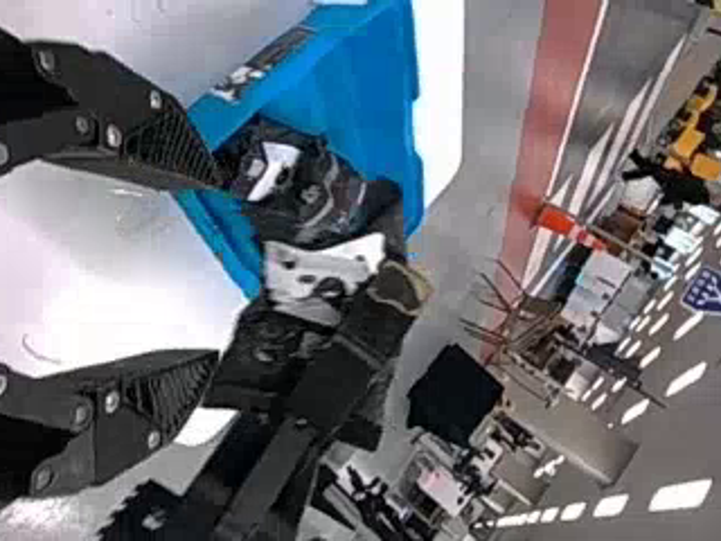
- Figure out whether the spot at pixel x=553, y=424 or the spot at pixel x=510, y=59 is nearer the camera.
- the spot at pixel x=510, y=59
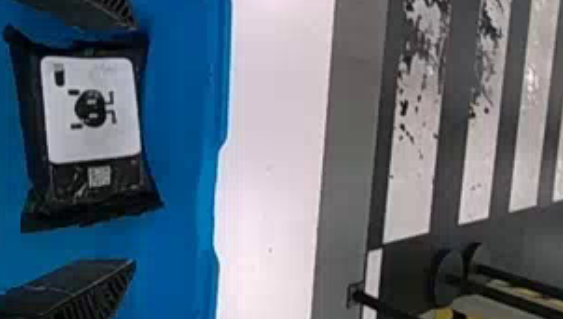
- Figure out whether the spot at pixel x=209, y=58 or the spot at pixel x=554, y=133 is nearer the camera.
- the spot at pixel x=209, y=58
